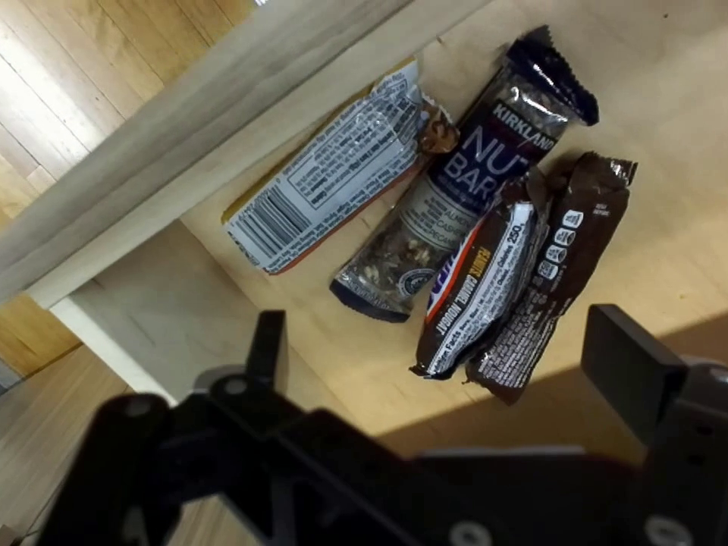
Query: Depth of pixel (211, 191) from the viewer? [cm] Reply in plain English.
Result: From the look of it, pixel (211, 191) is 17.4 cm from the camera.
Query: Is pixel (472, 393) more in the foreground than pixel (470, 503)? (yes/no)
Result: No
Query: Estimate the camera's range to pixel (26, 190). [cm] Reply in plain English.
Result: The distance between the lens and pixel (26, 190) is 124.3 cm.
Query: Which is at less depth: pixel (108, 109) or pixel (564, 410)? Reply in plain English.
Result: Of the two, pixel (108, 109) and pixel (564, 410), the one nearest the camera is pixel (564, 410).
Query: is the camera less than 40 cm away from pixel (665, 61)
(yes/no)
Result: Yes
